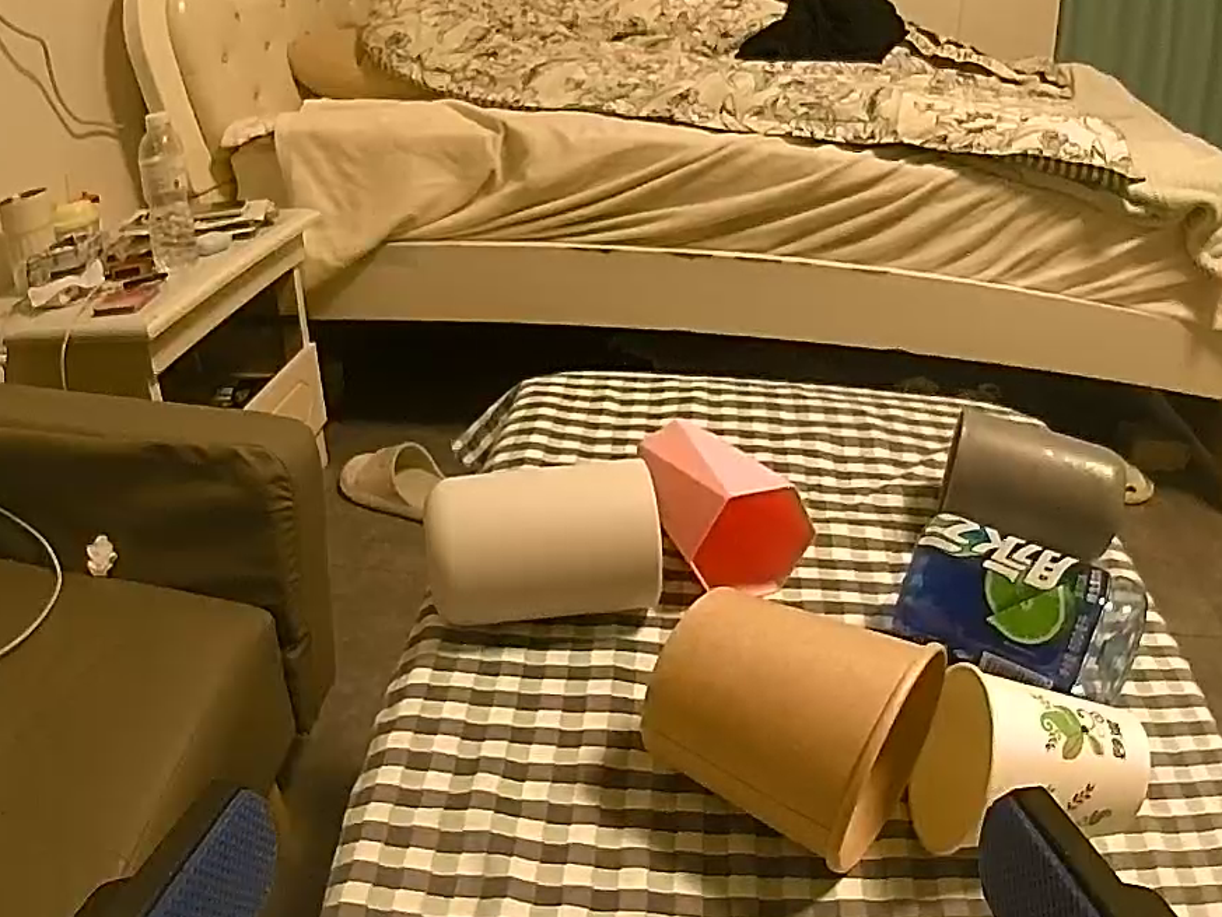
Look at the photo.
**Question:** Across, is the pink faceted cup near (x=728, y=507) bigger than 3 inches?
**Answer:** No

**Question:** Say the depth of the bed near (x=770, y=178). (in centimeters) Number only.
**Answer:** 121.8

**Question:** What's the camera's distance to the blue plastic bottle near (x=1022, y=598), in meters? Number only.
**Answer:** 0.335

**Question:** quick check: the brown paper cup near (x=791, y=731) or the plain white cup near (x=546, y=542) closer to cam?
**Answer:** brown paper cup

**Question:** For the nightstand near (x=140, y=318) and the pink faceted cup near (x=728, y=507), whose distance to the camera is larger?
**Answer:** nightstand

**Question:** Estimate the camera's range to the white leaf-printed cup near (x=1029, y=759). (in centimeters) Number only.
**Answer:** 26.8

